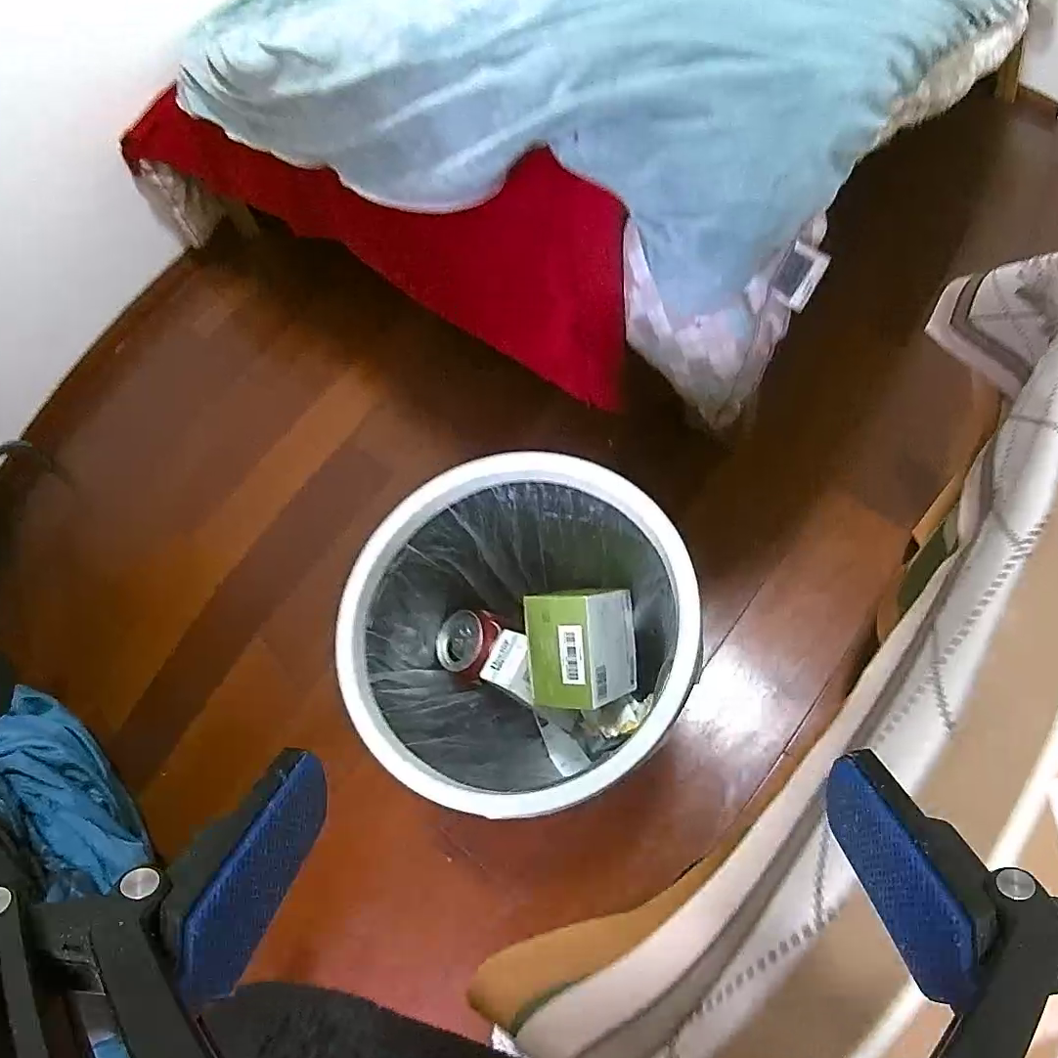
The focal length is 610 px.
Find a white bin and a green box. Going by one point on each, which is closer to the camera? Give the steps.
White bin: at (517, 798), depth ~ 35.3 cm
Green box: at (581, 651), depth ~ 44.7 cm
Depths: 35.3 < 44.7
Closer: white bin
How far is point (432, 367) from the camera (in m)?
0.880
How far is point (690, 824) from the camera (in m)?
0.580
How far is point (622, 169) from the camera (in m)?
0.316
